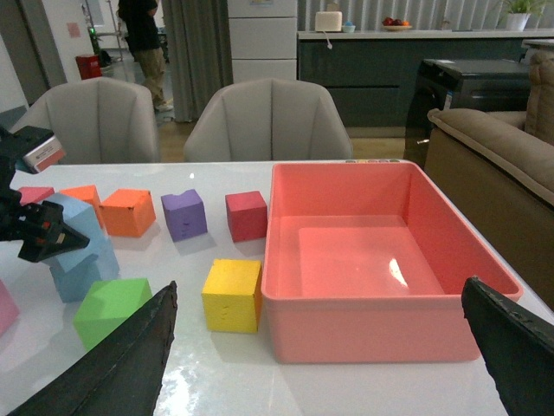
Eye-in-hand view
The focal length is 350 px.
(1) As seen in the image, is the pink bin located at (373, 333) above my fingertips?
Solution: no
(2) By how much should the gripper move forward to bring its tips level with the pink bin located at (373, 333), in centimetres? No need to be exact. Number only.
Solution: 16
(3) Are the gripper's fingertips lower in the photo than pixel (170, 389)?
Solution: no
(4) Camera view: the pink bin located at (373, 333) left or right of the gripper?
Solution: right
